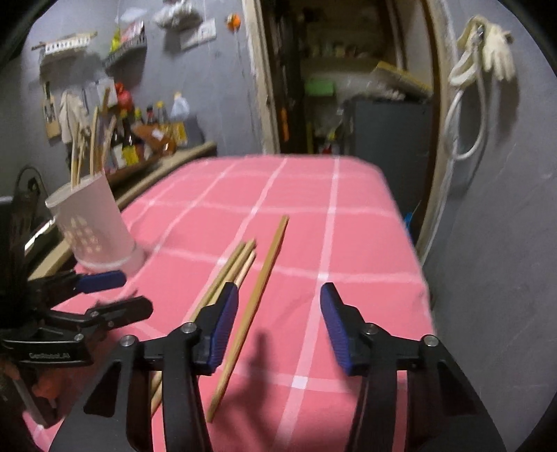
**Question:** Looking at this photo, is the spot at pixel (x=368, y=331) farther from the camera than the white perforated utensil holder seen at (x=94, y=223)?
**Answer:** nope

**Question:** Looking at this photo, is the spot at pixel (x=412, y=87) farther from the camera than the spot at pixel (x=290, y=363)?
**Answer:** yep

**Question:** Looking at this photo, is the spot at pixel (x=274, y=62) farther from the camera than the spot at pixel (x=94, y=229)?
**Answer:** yep

